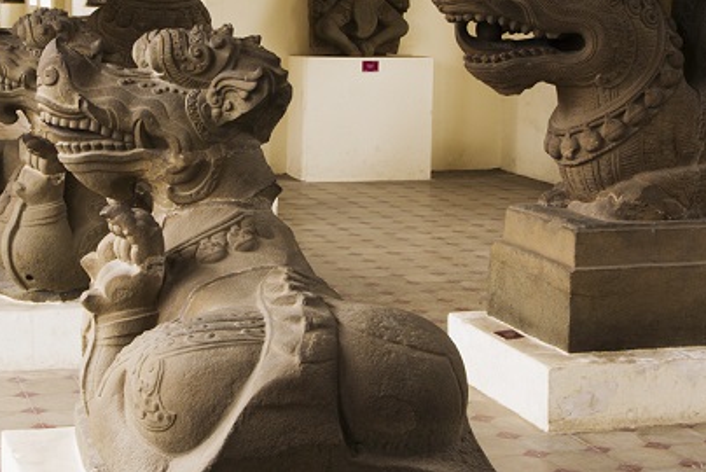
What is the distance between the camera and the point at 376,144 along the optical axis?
447 inches

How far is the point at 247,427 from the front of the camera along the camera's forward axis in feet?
9.36

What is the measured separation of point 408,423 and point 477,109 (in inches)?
368

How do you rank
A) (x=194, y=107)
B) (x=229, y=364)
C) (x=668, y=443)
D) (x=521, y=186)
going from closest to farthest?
(x=229, y=364)
(x=194, y=107)
(x=668, y=443)
(x=521, y=186)

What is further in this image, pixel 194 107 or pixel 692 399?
pixel 692 399

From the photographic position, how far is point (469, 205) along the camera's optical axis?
33.5 feet

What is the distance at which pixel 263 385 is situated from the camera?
285cm

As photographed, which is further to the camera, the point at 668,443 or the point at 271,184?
the point at 668,443

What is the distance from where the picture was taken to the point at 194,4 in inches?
307

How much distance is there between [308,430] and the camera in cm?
288

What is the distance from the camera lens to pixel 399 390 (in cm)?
294

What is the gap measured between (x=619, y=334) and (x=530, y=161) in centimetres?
644

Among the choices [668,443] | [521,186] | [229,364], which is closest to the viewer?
[229,364]

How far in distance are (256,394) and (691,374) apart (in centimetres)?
288

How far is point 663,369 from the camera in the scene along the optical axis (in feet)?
17.5

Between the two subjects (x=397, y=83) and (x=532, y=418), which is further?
(x=397, y=83)

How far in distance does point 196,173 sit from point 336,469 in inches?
36.9

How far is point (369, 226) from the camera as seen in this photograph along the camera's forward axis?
9.25m

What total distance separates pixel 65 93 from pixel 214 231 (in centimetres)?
52

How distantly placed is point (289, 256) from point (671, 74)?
240 centimetres

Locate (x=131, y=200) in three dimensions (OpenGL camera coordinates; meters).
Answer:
(-0.57, 0.09, -3.79)

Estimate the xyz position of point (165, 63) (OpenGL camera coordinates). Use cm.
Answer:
(-46, 42, -356)

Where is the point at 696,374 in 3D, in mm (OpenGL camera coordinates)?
(1200, -485, -5389)
